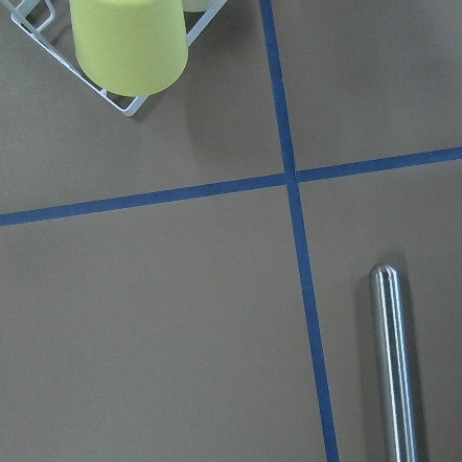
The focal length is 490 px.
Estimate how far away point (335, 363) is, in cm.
39.9
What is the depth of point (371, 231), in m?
0.403
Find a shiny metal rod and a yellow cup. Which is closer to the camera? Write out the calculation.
Shiny metal rod: at (385, 282), depth ≈ 38.5 cm
Yellow cup: at (132, 49), depth ≈ 28.9 cm
Depths: 28.9 < 38.5
Closer: yellow cup
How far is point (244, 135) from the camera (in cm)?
40.9
